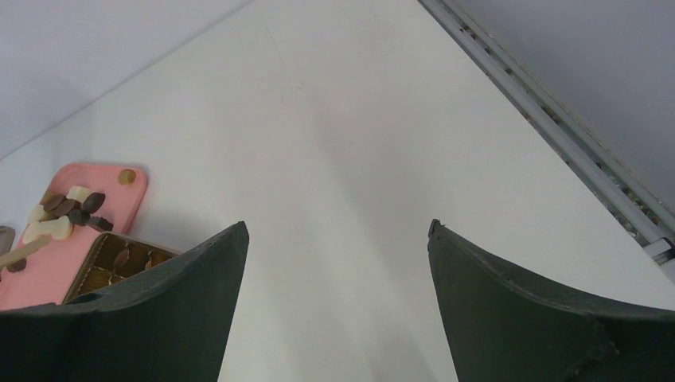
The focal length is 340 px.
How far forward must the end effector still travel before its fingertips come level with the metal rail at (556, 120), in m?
Around 0.240 m to go.
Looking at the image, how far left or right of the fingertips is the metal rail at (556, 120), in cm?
It comes to 26.1 cm right.
